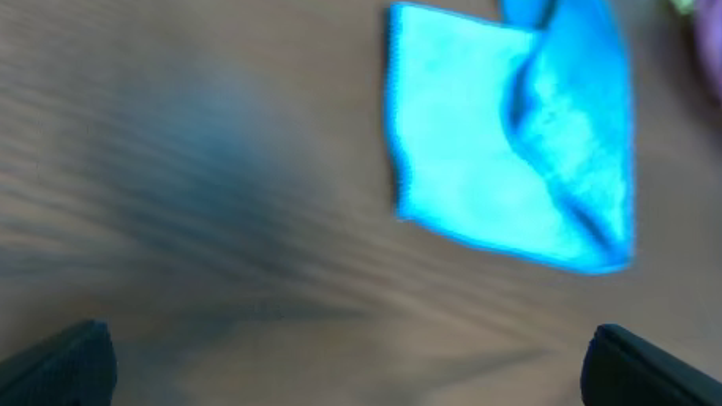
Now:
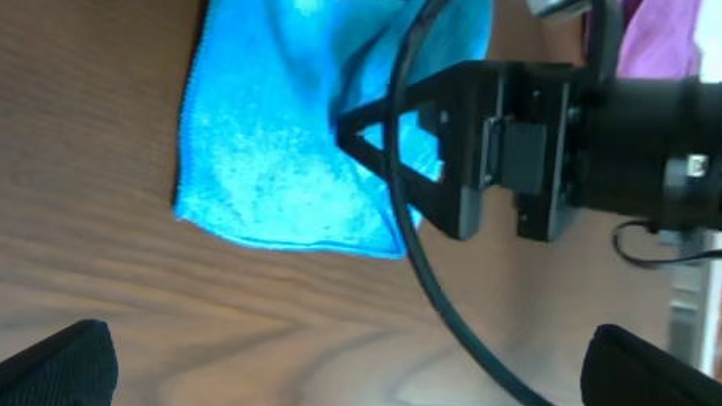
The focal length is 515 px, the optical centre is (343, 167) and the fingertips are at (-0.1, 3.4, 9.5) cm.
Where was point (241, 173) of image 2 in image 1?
[448, 176]
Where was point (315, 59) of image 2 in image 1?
[483, 77]
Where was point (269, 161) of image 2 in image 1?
[469, 166]
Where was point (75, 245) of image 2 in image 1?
[322, 241]
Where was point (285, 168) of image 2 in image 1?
[484, 173]
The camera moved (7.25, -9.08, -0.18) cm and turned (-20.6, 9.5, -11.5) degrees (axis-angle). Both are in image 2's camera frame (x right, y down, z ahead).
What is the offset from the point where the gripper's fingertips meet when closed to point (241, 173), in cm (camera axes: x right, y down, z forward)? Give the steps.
Match in image 1: (448, 176)
Lens distortion: small
Without the rotation = (448, 176) rotated by (20.6, -9.5, 11.5) degrees = (379, 0)
Disparity in y = 0 - 173 = -173 px
Pixels from centre = 0 - 167 = -167 px
Depth = (focal length · move down - pixels from centre · move ahead) / disparity = (515 · (-9.08) - (-167) · (-0.18)) / (-173) = (-4676.2 - 30.06) / (-173) = -4706.26 / (-173) = 27.2 cm
Right of the camera = (x - centre x) · depth / focal length = (241 - 343) · 27.2 / 515 = -5.4 cm
Down from the camera = (y - centre y) · depth / focal length = (173 - 167) · 27.2 / 515 = 0.3 cm
Offset = (right, down, depth) - fingertips = (-5.4, 0.3, 27.2) - (-0.1, 3.4, 9.5) = (-5.3, -3.1, 17.7) cm
Between the fingers? no
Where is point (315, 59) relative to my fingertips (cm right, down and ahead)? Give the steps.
Match in image 1: (483, 77)
Lens distortion: small
Without the rotation = (483, 77) rotated by (20.6, -9.5, 11.5) degrees = (442, -102)
Disparity in y = -102 - 59 = -161 px
Pixels from centre = -102 - 167 = -269 px
Depth = (focal length · move down - pixels from centre · move ahead) / disparity = (515 · (-9.08) - (-269) · (-0.18)) / (-161) = (-4676.2 - 48.42) / (-161) = -4724.62 / (-161) = 29.3 cm
Right of the camera = (x - centre x) · depth / focal length = (315 - 343) · 29.3 / 515 = -1.6 cm
Down from the camera = (y - centre y) · depth / focal length = (59 - 167) · 29.3 / 515 = -6.1 cm
Offset = (right, down, depth) - fingertips = (-1.6, -6.1, 29.3) - (-0.1, 3.4, 9.5) = (-1.5, -9.5, 19.8) cm
Between the fingers? no
